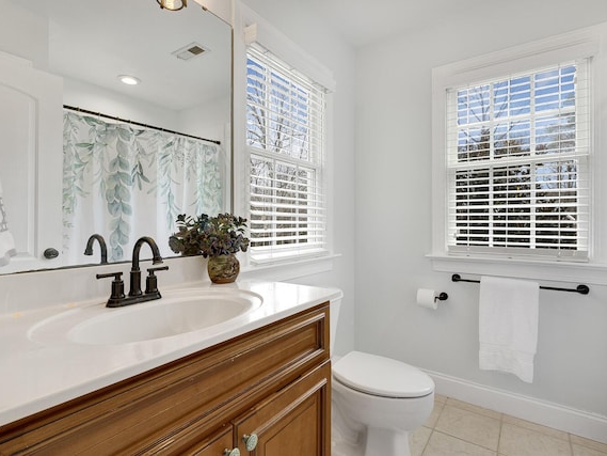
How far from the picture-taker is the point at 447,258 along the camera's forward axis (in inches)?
89.1

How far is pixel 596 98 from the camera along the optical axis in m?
1.84

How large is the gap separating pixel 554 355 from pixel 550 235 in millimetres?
705

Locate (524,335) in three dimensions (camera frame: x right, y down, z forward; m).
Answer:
(1.28, 0.63, 1.94)

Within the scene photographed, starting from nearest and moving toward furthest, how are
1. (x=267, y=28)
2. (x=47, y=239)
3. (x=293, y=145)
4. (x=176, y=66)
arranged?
(x=47, y=239) → (x=176, y=66) → (x=267, y=28) → (x=293, y=145)

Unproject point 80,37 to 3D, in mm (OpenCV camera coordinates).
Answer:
(-731, -622, 1088)

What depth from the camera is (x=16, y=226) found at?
93 cm

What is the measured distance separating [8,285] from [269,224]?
117 centimetres

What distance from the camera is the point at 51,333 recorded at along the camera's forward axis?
0.76 metres

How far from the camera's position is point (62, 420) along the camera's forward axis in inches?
19.5

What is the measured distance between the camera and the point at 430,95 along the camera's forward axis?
7.72 feet

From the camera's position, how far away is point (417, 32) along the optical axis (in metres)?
2.42

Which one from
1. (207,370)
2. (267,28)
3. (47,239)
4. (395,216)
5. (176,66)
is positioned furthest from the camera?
(395,216)

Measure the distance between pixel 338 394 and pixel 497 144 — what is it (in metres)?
1.80

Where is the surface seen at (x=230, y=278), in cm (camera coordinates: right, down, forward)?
(-30, 21, 138)

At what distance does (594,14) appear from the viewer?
186 centimetres

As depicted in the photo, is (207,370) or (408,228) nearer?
(207,370)

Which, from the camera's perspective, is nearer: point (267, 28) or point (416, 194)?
point (267, 28)

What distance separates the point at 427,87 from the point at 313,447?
7.56 ft

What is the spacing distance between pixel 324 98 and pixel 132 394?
2175 mm

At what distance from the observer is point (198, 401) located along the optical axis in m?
0.71

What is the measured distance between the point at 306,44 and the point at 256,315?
74.5 inches

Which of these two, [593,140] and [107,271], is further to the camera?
[593,140]
